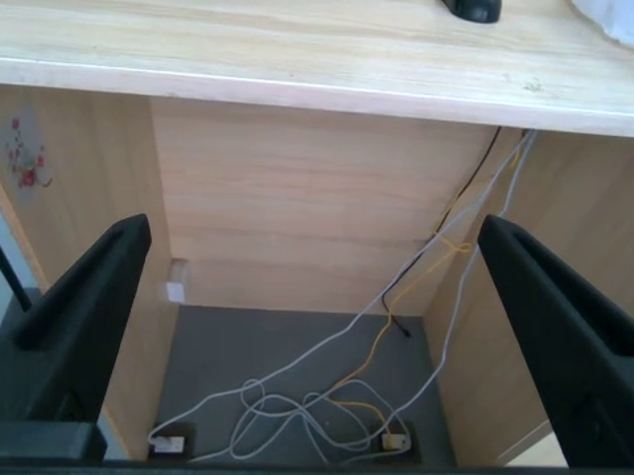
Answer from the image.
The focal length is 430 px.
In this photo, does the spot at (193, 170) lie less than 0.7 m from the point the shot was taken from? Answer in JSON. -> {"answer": false}
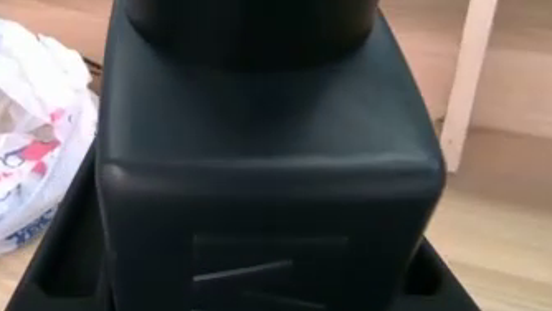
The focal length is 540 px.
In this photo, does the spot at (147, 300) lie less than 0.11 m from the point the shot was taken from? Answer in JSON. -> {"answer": true}
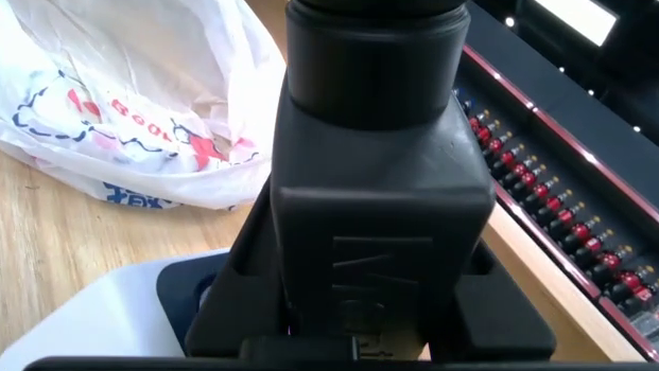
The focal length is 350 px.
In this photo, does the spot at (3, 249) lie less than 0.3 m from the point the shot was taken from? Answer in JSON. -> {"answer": true}
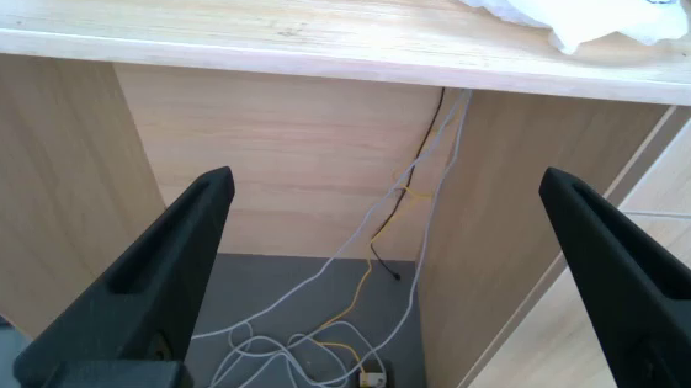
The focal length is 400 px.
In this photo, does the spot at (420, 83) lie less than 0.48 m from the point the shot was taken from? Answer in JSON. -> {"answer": true}
